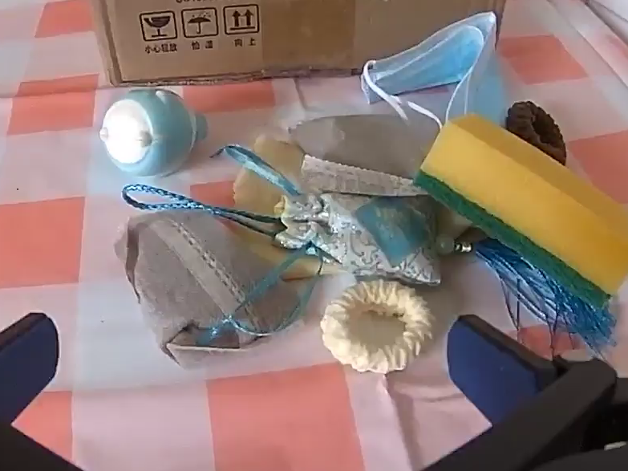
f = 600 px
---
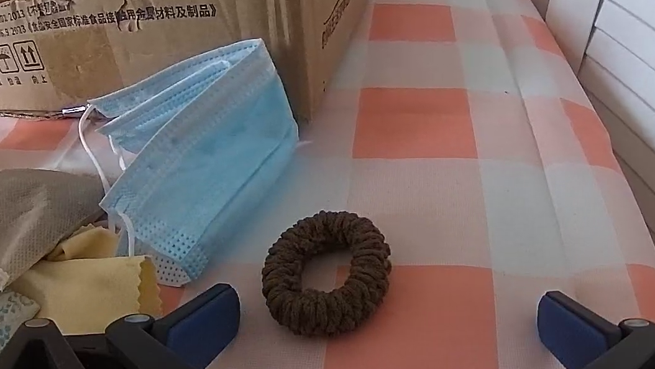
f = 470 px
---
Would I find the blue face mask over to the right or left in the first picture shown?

right

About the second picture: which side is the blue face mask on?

left

